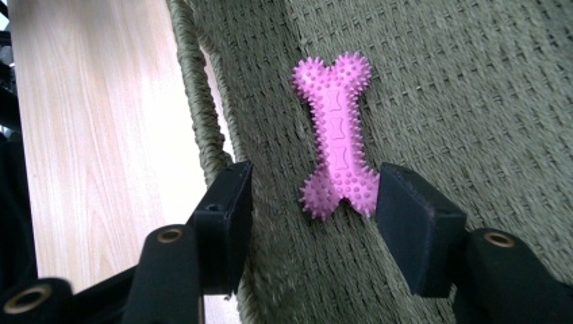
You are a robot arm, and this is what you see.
Input: Estimate depth: the spot at (x=523, y=199). (Unit: inches) Format: JSON
Output: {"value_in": 7.6}
Input: depth check: the spot at (x=273, y=204) vs the spot at (x=172, y=77), which is farther
Format: JSON
Output: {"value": "spot at (x=172, y=77)"}
Input: Between the pink bone toy at (x=335, y=135) and the spot at (x=447, y=65), how far is it? (Unit: inches) Format: JSON
Output: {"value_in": 4.2}
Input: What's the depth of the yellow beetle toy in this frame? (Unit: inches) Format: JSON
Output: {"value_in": null}
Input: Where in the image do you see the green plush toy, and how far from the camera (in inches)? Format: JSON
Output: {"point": null, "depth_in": null}
